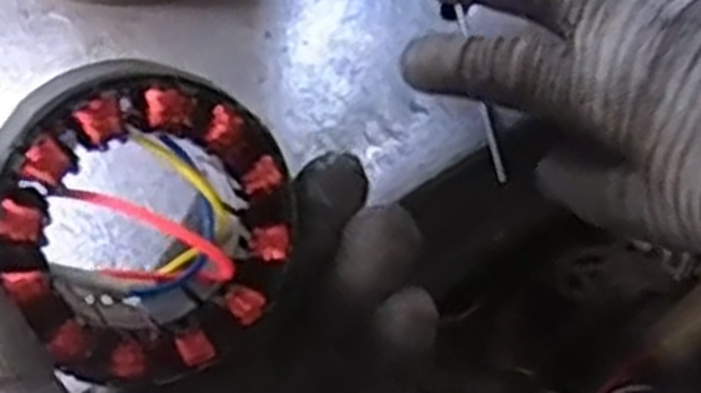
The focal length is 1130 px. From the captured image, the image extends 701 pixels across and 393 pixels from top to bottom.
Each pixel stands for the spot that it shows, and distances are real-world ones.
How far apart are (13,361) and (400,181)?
20.6 centimetres

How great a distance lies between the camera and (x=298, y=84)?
46.8cm

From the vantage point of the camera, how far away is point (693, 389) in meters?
0.839

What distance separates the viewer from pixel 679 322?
2.692 ft

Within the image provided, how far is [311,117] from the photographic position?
0.460 metres

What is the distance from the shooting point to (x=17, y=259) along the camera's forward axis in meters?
0.290

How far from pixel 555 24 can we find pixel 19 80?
0.729ft

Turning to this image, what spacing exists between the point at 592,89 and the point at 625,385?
47.8 centimetres

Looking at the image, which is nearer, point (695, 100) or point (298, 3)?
point (695, 100)

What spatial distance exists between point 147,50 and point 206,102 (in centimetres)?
17.8

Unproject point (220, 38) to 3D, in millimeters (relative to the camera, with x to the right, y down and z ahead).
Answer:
(-56, -68, 479)

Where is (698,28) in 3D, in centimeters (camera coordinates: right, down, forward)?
(11.6, -5.6, 38.7)

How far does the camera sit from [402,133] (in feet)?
1.505

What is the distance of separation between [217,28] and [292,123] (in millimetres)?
59

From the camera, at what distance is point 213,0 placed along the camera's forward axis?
19.18 inches

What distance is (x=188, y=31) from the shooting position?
479 millimetres

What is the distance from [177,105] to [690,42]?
184 millimetres

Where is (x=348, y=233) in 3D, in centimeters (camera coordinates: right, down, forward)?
(-0.1, 1.0, 32.5)

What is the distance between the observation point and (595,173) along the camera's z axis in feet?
1.391
